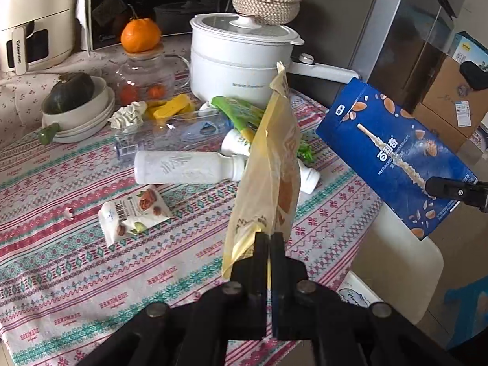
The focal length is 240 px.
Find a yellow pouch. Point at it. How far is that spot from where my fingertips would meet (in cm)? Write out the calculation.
Where the fingertips would meet: pixel (267, 242), depth ≈ 13.1 cm
Yellow pouch: pixel (271, 171), depth ≈ 13.5 cm
Ahead = object depth − fingertip depth = 13.5 − 13.1 = 0.4 cm
Right of the fingertips ≈ 0.2 cm
Down from the fingertips ≈ -3.9 cm
Distance = √(ahead² + right² + down²) = √(0.4² + 0.2² + (-3.9)²) = 3.9 cm
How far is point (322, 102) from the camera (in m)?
0.731
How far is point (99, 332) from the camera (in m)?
0.175
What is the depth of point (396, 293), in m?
0.491
